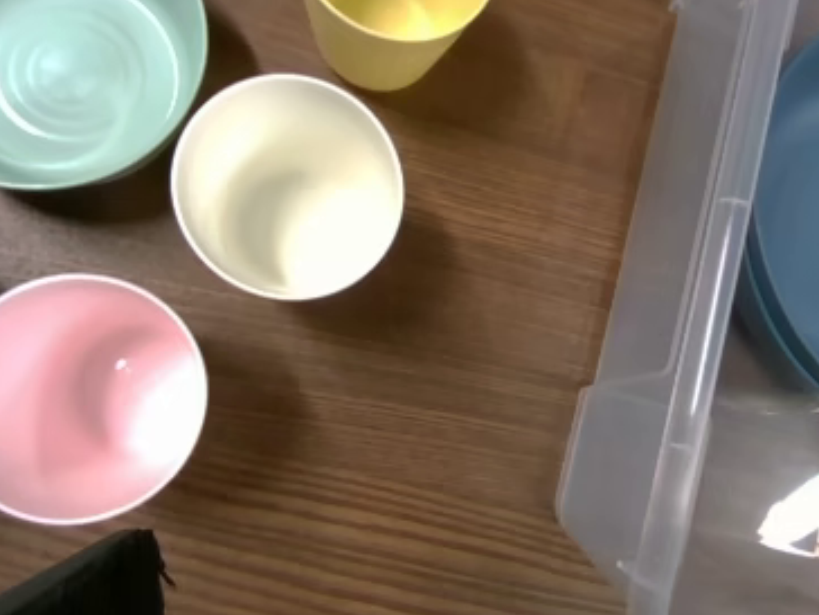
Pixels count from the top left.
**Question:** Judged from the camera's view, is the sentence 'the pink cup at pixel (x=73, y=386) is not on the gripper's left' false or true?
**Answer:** false

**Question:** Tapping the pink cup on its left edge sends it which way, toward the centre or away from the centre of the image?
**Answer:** toward the centre

